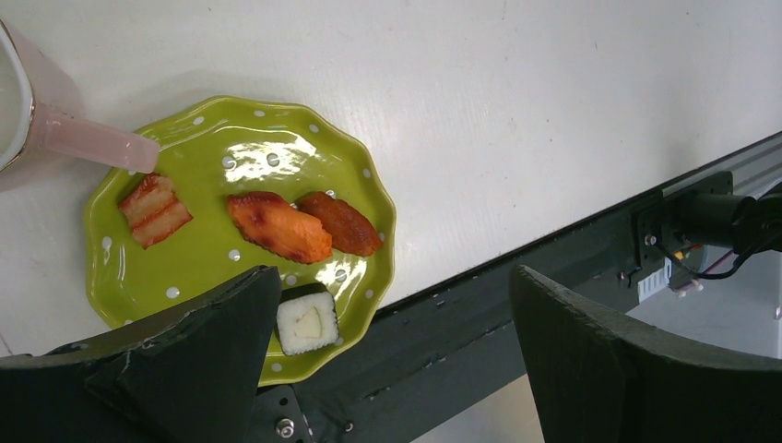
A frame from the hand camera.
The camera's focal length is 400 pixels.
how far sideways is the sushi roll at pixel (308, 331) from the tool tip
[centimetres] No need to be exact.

left by 6

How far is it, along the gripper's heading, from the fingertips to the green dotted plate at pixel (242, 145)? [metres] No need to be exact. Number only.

0.13

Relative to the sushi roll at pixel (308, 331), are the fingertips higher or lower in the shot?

Higher

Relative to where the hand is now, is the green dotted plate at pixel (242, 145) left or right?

left

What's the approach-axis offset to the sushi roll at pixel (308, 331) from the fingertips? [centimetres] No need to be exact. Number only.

4

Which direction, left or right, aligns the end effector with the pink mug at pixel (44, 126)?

left

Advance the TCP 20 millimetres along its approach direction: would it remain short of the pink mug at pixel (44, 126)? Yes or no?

Yes

